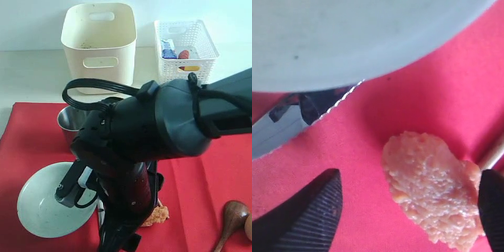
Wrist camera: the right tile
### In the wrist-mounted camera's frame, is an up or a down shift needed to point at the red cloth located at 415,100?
up

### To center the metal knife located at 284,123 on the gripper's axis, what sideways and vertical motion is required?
2.3 inches left / 1.2 inches up

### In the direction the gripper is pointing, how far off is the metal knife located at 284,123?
0.3 inches

